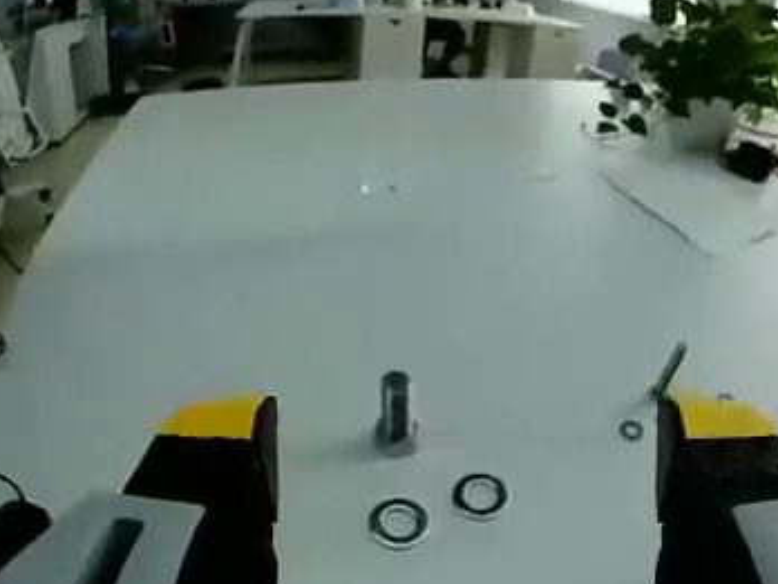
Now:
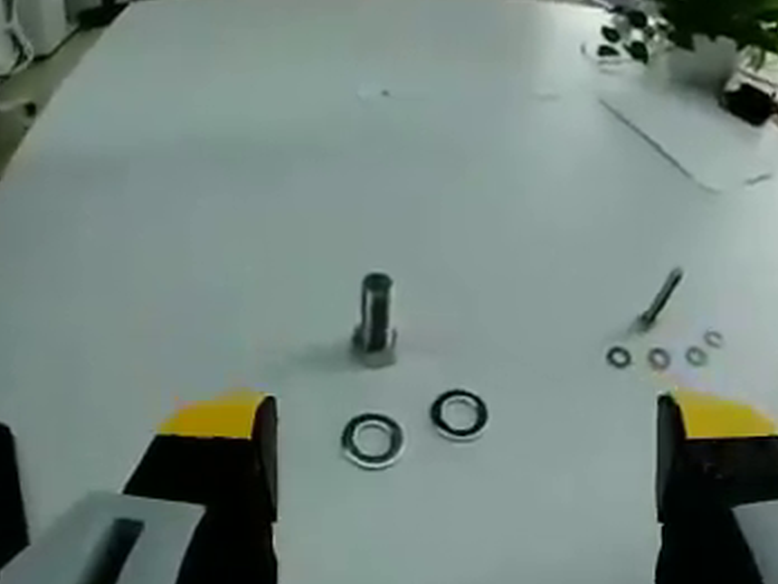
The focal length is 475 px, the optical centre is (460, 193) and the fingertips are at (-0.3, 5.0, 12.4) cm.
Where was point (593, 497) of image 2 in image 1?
[610, 562]
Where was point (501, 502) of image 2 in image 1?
[523, 573]
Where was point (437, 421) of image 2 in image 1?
[459, 503]
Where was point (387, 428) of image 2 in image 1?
[411, 511]
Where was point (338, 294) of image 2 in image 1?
[358, 389]
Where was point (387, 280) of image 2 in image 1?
[405, 378]
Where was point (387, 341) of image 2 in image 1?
[409, 432]
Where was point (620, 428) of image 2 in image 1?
[634, 496]
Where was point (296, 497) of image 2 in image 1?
[325, 575]
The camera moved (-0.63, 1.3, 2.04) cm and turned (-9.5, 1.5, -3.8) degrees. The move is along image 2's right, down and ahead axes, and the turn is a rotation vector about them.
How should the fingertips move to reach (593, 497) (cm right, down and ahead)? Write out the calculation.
Same point in image 1: (610, 562)
Lens distortion: too large to triangulate
Depth by eye ≈ 23.2 cm
Right of the camera ≈ 7.9 cm
Down from the camera ≈ 18.1 cm
From the fingertips = (right, down, depth) - fingertips = (7.9, 18.1, 23.2) - (-0.3, 5.0, 12.4) = (8.2, 13.1, 10.8) cm
If I closed now, would that point be between the fingertips? no
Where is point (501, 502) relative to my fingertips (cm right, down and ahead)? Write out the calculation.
Same point in image 1: (523, 573)
Lens distortion: too large to triangulate
Depth by eye ≈ 22.6 cm
Right of the camera ≈ 2.3 cm
Down from the camera ≈ 17.4 cm
From the fingertips = (right, down, depth) - fingertips = (2.3, 17.4, 22.6) - (-0.3, 5.0, 12.4) = (2.6, 12.4, 10.2) cm
If I closed now, would that point be between the fingertips? no
